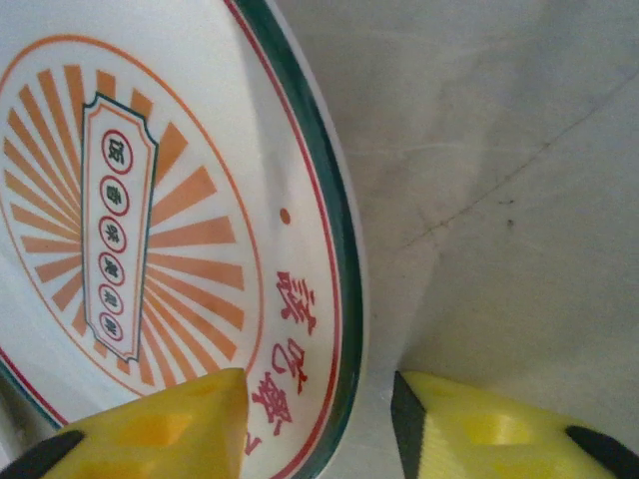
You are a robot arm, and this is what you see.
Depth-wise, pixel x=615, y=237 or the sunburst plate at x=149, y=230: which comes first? pixel x=615, y=237
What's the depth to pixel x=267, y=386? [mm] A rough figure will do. 102
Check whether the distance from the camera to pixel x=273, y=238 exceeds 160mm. No
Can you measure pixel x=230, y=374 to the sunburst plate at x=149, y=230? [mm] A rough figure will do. 45
